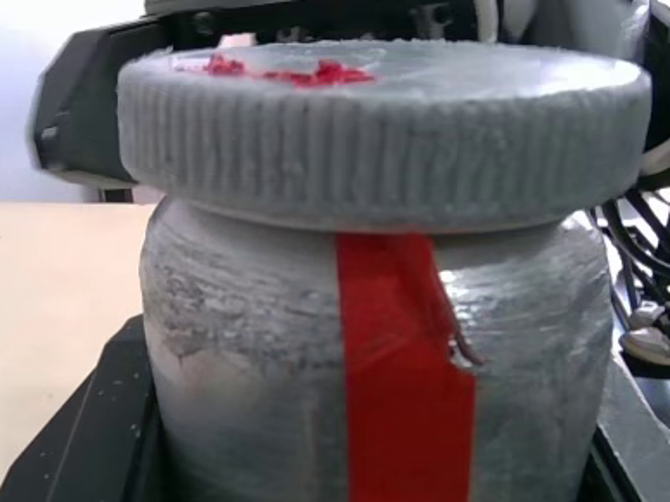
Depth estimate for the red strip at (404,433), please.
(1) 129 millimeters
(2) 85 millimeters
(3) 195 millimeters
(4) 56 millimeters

4

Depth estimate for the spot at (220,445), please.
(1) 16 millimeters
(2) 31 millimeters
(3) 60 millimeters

3

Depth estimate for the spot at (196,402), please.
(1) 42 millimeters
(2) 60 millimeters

2

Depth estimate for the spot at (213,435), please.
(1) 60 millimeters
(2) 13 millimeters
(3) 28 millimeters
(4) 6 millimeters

1

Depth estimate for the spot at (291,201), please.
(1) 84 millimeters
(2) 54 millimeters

2

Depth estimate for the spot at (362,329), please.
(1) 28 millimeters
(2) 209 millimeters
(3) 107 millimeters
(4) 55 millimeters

4

